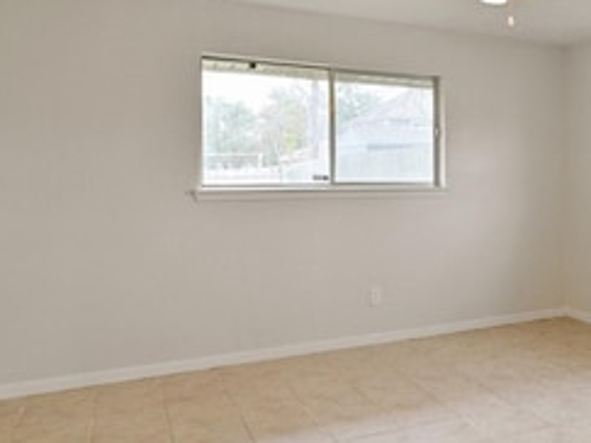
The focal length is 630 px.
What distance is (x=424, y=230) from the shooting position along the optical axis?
465 cm

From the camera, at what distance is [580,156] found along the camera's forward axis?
4745 mm

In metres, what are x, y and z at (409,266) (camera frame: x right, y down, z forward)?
(0.88, 0.32, 4.63)

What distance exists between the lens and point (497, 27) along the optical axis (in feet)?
14.3

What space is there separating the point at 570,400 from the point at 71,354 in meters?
2.83

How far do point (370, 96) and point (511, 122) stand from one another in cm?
124

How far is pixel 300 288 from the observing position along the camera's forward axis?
441 cm

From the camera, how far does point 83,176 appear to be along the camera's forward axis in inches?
159

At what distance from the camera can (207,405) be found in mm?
3649

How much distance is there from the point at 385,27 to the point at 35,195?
243cm

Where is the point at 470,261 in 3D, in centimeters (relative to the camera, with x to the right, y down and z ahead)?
(140, 31, 479)

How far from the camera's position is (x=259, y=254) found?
4.33m

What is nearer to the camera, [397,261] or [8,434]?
[8,434]

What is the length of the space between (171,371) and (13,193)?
1356 millimetres

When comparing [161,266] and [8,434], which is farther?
[161,266]

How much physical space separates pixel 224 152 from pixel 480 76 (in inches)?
79.9

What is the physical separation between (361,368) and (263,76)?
2005 mm

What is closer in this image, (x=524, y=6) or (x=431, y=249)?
(x=524, y=6)

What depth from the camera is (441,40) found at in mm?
4562

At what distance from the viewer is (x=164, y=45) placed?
4.08m

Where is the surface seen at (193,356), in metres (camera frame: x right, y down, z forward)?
(-0.56, 0.81, 4.27)
